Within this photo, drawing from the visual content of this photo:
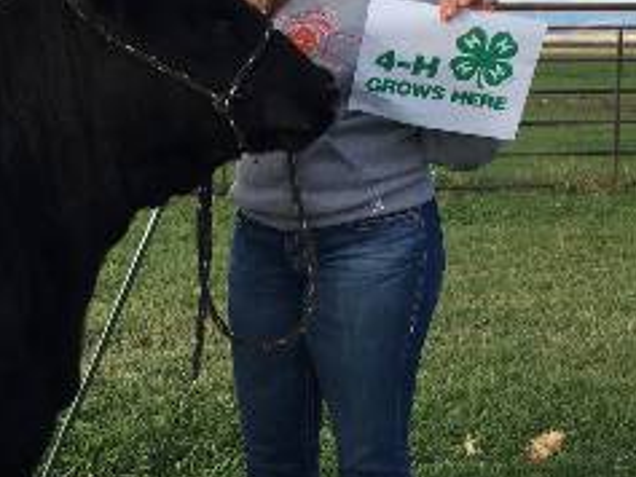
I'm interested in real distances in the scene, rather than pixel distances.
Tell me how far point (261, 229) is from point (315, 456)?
810 mm

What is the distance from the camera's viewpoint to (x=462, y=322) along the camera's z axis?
8483mm

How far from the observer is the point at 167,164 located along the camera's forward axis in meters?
3.65

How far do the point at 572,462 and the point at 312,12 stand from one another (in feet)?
8.48

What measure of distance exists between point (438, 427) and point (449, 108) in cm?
252

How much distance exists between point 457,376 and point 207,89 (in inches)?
152

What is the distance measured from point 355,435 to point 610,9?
11.2 metres

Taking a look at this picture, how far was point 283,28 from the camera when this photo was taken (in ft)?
13.5

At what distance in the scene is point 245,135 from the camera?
11.9ft

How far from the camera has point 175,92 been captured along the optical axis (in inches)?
140

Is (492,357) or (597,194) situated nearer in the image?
(492,357)

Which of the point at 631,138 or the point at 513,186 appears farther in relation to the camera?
the point at 631,138

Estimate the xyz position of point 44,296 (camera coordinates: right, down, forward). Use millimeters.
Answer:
(-656, 139, 3453)

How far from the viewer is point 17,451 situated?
3346 millimetres

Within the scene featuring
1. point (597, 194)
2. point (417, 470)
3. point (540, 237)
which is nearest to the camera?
point (417, 470)

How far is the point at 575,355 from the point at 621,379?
1.65ft

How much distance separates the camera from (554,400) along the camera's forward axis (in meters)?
6.74

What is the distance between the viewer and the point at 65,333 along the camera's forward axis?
353 cm

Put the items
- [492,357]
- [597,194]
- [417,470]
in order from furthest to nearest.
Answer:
[597,194], [492,357], [417,470]

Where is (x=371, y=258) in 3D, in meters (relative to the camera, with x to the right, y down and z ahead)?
(0.15, 0.06, 4.08)

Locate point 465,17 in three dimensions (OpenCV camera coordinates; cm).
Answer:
(41, -61, 406)

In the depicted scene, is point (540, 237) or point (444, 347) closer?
point (444, 347)

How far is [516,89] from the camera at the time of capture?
4125 millimetres
